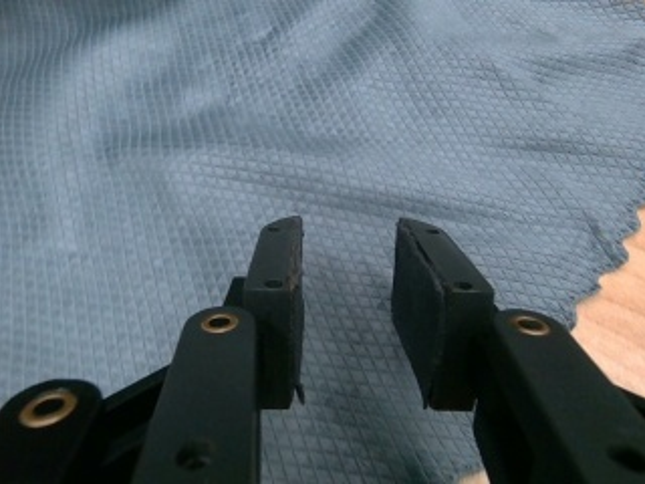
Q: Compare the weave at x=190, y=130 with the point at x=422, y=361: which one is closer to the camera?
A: The point at x=422, y=361
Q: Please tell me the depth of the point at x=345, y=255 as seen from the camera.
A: 4.6 in
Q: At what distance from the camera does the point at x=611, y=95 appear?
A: 5.9 in
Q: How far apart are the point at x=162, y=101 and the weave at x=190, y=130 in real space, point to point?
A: 0.6 in
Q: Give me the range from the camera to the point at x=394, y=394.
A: 4.0 in
